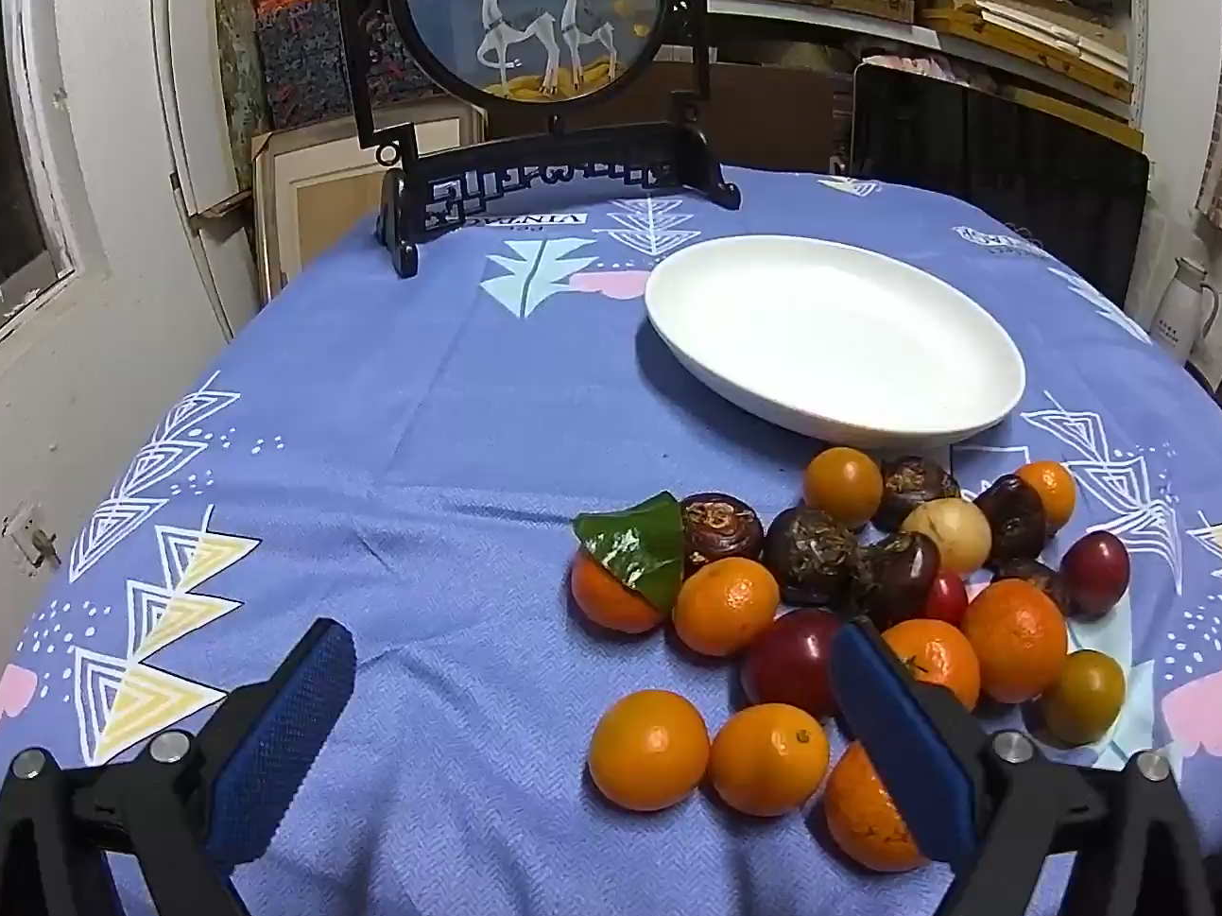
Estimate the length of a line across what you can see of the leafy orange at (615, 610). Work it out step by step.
True size ≈ 3.5 cm
Edges: (570, 573), (644, 633)
Size in pixels = √((644 - 570)² + (633 - 573)²) = 95 px
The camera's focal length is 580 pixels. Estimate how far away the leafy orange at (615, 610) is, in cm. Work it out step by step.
Depth = focal length · true size / size in pixels = 580 · 3.5 / 95 = 21.4 cm
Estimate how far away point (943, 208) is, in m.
0.649
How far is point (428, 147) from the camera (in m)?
1.201
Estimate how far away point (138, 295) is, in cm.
99.2
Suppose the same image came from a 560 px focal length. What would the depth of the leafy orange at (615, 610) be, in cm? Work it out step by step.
Depth = focal length · true size / size in pixels = 560 · 3.5 / 95 = 20.6 cm
